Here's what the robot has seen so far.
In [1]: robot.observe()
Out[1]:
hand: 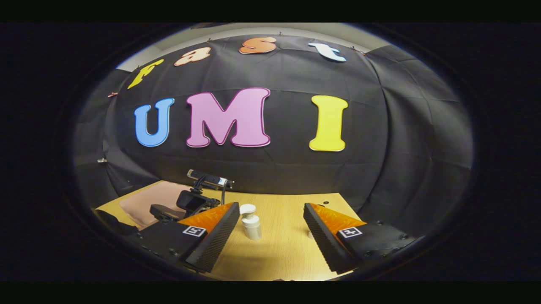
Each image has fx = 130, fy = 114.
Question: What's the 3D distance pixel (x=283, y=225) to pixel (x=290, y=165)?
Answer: My estimate is 27.5 centimetres.

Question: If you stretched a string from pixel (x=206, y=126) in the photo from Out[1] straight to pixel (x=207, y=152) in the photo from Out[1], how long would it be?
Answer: ~12.5 centimetres

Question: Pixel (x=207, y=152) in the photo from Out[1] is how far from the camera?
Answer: It's about 50.4 centimetres away.

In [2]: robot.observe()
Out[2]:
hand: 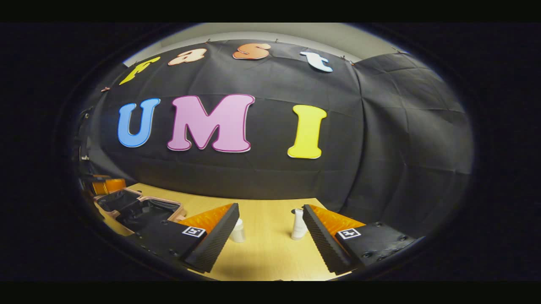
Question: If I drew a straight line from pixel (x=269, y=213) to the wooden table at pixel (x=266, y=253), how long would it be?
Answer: Roughly 23.4 centimetres.

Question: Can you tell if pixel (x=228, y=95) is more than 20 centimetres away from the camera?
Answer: yes

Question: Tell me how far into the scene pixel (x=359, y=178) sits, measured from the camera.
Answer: I'd estimate 62.8 centimetres.

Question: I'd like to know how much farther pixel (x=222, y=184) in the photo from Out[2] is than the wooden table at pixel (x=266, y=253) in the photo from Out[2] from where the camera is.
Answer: Roughly 26.4 centimetres.

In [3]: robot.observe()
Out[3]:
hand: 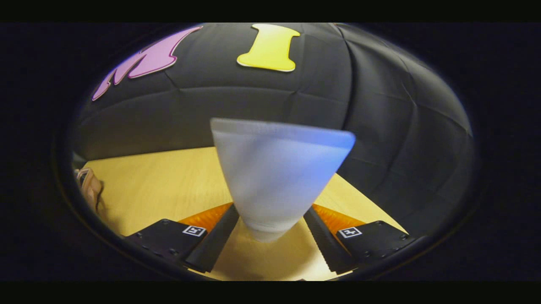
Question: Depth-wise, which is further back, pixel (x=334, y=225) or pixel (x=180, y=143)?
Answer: Pixel (x=180, y=143) is farther.

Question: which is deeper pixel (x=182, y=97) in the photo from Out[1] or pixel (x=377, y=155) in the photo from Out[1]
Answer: That would be pixel (x=377, y=155) in the photo from Out[1].

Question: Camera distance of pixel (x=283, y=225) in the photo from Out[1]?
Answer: Maybe 39.3 centimetres.

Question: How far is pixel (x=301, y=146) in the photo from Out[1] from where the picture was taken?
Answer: Approximately 49.1 centimetres.

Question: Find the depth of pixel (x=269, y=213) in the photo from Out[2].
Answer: Roughly 50.3 centimetres from the viewpoint.

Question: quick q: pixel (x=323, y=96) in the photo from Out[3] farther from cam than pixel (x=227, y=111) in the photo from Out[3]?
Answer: yes

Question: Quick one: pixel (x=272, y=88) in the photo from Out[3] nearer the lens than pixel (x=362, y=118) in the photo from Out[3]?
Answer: yes

